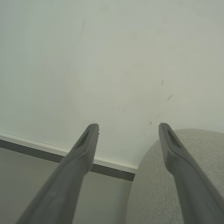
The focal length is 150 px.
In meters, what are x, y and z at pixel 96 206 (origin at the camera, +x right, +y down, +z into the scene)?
(-0.045, 0.276, 0.429)

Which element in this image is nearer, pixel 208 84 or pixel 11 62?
pixel 208 84

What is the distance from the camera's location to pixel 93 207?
42.5cm

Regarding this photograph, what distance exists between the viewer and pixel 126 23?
0.37 metres

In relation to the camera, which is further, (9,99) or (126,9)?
(9,99)

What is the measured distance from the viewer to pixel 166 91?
0.40 metres

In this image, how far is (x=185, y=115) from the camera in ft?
1.33

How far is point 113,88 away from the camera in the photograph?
42.8cm

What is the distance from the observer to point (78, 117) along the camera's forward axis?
48.6 centimetres

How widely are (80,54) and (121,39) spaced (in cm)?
11.2

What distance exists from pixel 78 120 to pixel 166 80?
28.6 cm

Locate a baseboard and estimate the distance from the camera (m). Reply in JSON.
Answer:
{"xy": [28, 146], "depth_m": 0.554}

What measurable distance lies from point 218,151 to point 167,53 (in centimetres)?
26.9

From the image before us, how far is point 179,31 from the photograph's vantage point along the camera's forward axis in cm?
34.5

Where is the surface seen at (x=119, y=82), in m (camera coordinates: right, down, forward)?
(0.023, -0.079, 0.419)

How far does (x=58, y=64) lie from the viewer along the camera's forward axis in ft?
1.45

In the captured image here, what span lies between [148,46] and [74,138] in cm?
35.5

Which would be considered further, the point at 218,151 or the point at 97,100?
the point at 97,100
